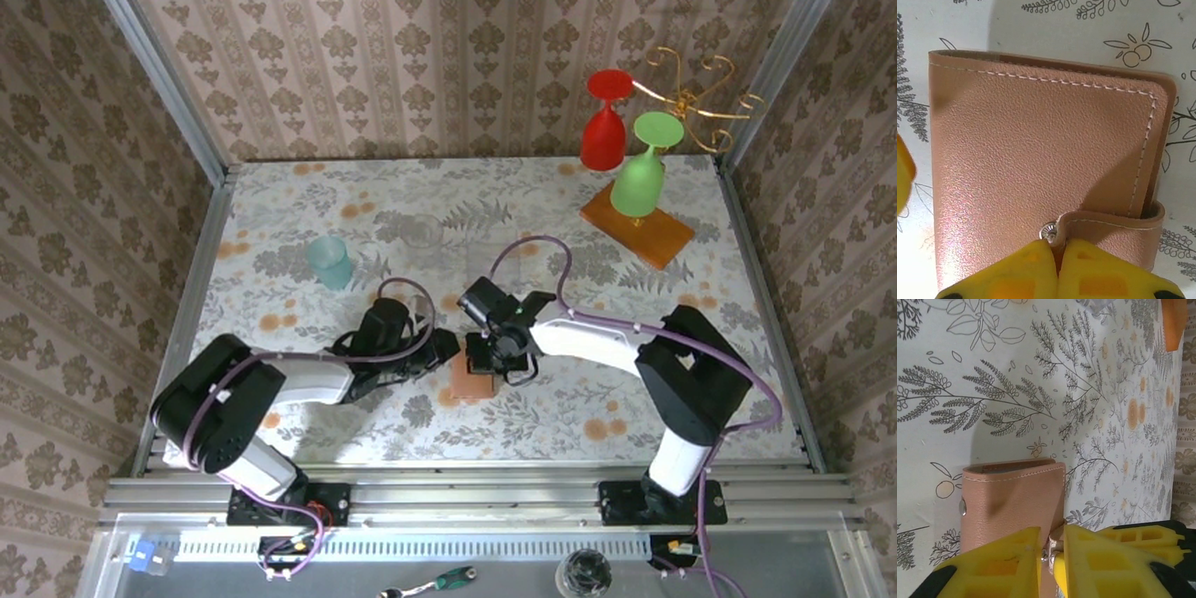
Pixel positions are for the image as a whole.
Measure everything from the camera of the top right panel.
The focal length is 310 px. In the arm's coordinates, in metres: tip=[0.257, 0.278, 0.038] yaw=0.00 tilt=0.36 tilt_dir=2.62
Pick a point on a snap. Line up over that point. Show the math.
Snap: pixel (1049, 229)
Spot straight below the gripper: (1077, 216)
Gap right in the picture: about -0.005 m
Gap up in the picture: about 0.005 m (as if seen from straight overhead; perspective puts the point's pixel below the landing spot)
Picture right, in the arm's axes = (cos(yaw), sin(yaw)) = (cos(0.00), sin(0.00)) = (1.000, 0.000)
Picture up, in the arm's axes = (-sin(yaw), cos(yaw)) = (0.000, 1.000)
Move = gap right * picture right + gap up * picture up = -0.005 * (1.000, 0.000) + 0.005 * (0.000, 1.000) = (-0.005, 0.005) m
Goal = tip + move = (0.257, 0.278) + (-0.005, 0.005) = (0.252, 0.283) m
Distance to move = sqrt((-0.005)^2 + 0.005^2) = 0.007 m
Already lined up (within 0.02 m)? 0.007 < 0.02, so yes
